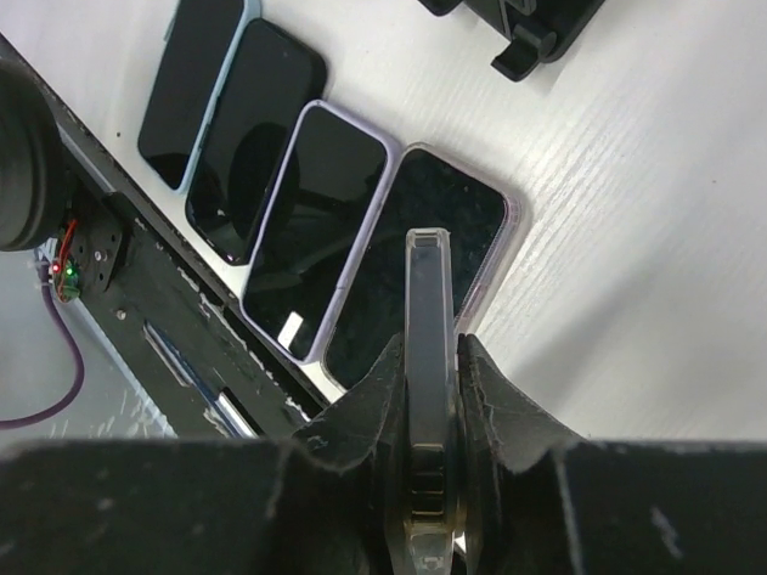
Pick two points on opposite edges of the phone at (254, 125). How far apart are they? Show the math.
True size ~ 14.9 cm
Edge pixels: (204, 240), (293, 39)
Size in the image = sqrt((293 - 204)**2 + (240 - 39)**2) = 220 px
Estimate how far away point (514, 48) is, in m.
0.23
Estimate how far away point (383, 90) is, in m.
0.29
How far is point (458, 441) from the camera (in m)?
0.11
